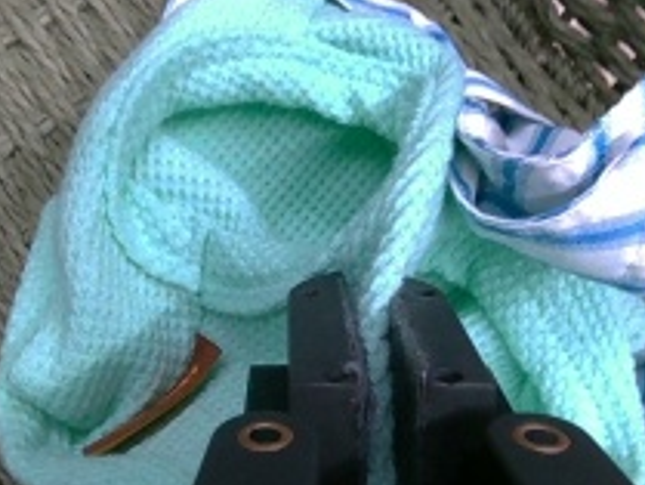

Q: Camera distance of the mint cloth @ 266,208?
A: The camera is 5.5 in from the mint cloth @ 266,208.
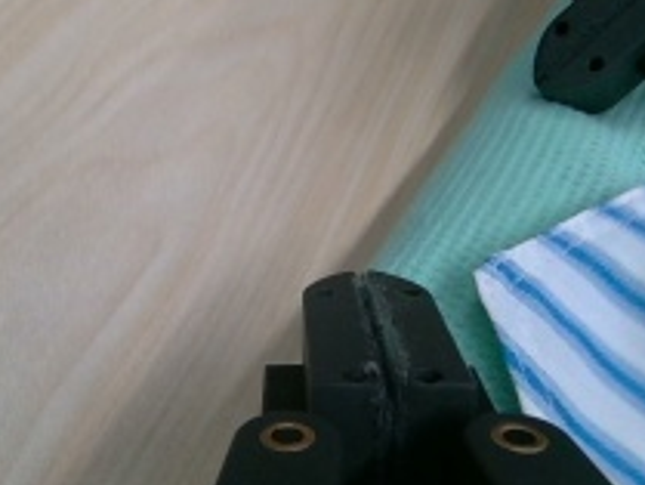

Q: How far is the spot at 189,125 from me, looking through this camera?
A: The depth is 6.1 in.
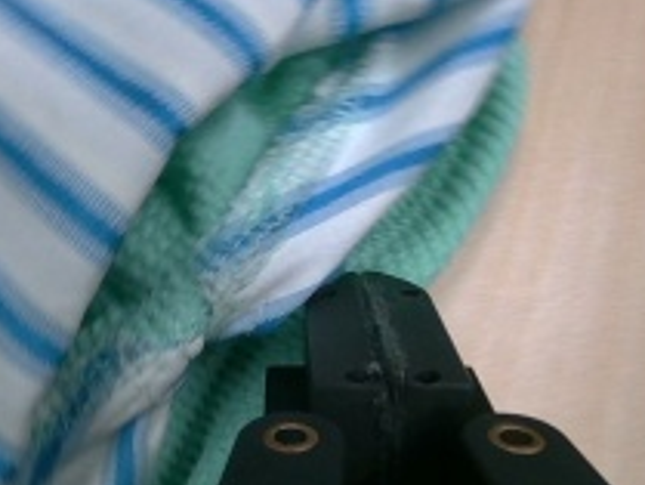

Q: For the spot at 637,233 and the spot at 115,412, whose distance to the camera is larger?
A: My answer is the spot at 637,233.
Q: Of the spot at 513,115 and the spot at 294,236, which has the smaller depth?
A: The spot at 294,236 is the nearer one.
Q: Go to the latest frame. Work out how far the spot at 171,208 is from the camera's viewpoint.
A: Somewhere near 3.7 in.
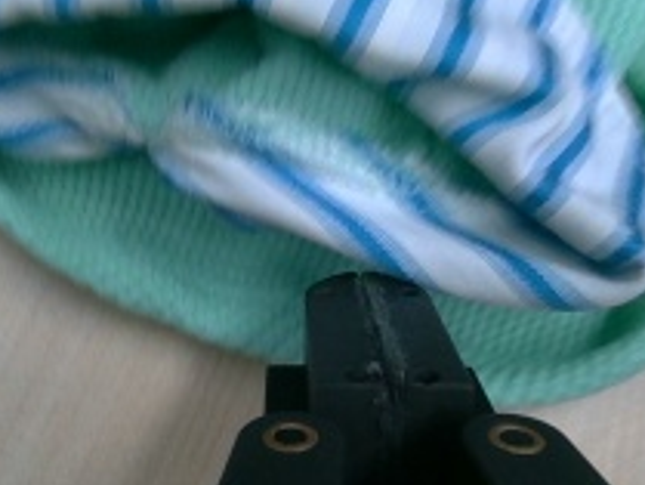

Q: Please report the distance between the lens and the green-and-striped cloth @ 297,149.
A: That's 3.5 in.
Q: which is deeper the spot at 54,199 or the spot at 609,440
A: That would be the spot at 609,440.
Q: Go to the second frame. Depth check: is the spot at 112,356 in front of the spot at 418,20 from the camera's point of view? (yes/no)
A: Yes.
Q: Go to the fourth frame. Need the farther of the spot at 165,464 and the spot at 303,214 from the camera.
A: It would be the spot at 165,464.
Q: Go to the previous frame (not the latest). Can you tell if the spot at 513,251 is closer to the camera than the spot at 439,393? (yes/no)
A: No.
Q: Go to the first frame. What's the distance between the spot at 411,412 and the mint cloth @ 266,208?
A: The distance is about 2.8 in.
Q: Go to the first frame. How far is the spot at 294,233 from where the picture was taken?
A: I'd say 5.5 in.
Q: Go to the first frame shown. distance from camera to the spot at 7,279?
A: Somewhere near 5.8 in.
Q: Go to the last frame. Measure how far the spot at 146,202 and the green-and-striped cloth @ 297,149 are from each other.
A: Close to 1.0 in.
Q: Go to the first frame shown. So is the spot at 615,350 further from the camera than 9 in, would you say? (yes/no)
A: No.
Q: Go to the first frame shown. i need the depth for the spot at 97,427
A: The camera is 4.9 in from the spot at 97,427.
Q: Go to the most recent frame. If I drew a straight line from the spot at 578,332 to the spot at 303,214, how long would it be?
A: About 2.1 in, straight-line.
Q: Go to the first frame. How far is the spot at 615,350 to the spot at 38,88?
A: Around 5.6 in.
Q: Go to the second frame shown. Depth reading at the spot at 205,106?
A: The spot at 205,106 sits about 6.3 in away.
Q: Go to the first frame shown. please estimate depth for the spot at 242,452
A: 2.6 in or so.
